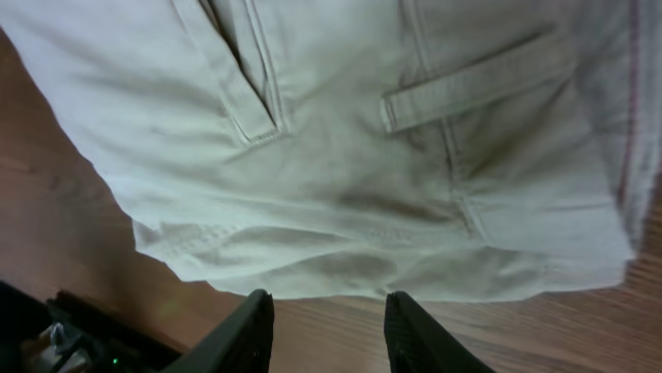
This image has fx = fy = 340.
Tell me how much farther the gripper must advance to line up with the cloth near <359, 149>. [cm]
9.3
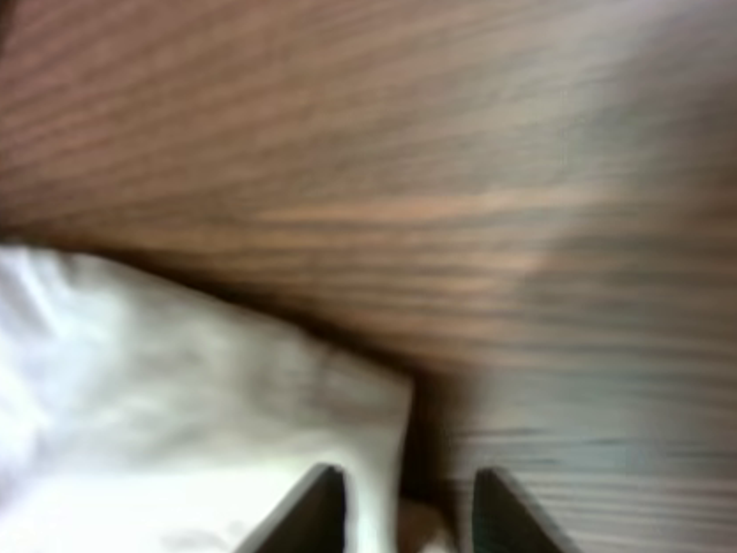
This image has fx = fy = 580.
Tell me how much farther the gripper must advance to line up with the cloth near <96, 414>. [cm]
9.6
